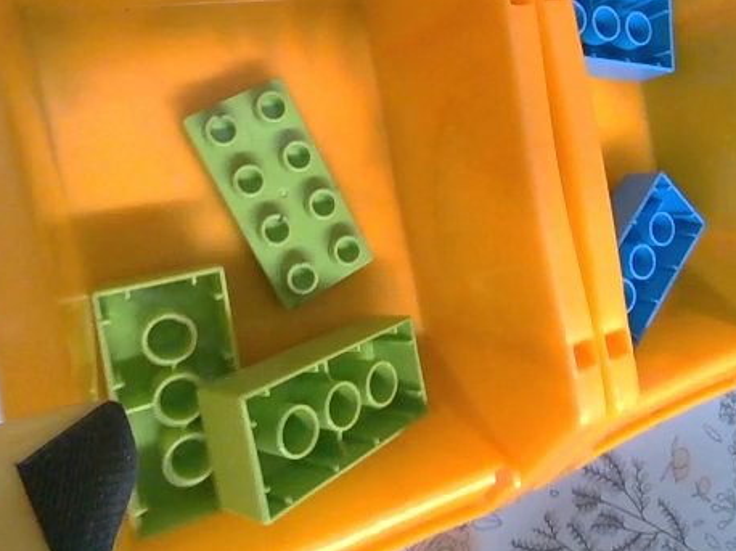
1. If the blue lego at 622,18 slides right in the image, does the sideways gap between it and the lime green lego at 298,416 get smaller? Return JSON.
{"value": "no"}
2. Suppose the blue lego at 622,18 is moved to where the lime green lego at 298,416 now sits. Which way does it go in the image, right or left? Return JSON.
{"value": "left"}
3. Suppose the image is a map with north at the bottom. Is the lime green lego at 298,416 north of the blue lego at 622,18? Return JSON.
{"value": "yes"}
